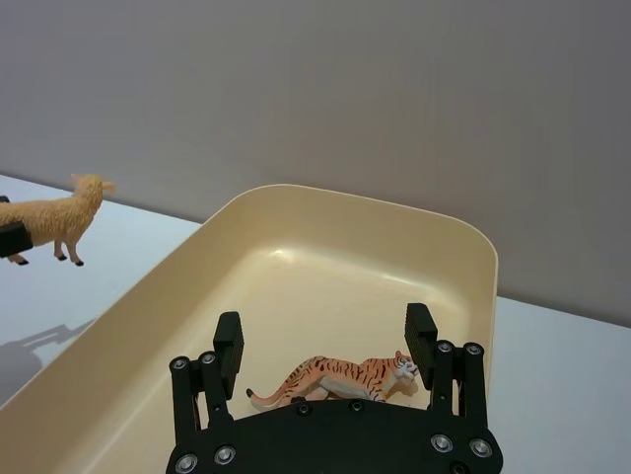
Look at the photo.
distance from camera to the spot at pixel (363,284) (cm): 38
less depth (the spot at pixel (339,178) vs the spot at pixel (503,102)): spot at pixel (503,102)
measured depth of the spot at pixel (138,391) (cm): 30
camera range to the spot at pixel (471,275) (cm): 33
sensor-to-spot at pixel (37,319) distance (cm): 40
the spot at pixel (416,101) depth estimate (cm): 29
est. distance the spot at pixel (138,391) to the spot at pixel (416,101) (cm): 31
